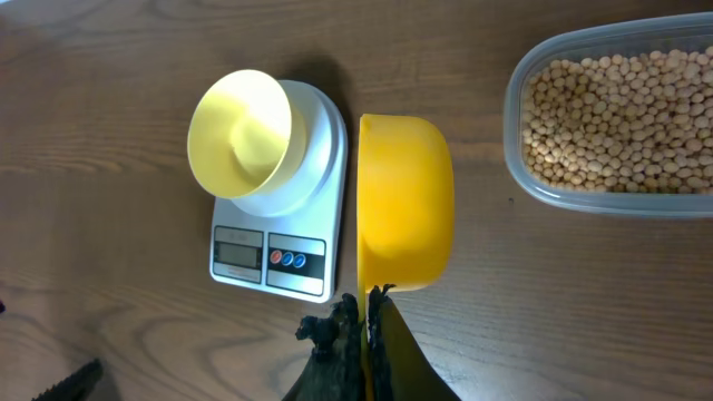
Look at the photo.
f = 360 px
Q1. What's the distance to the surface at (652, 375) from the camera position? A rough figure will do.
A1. 25 cm.

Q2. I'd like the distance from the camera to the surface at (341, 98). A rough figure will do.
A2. 38 cm.

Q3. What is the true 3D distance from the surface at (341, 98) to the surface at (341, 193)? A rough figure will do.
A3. 11 cm.

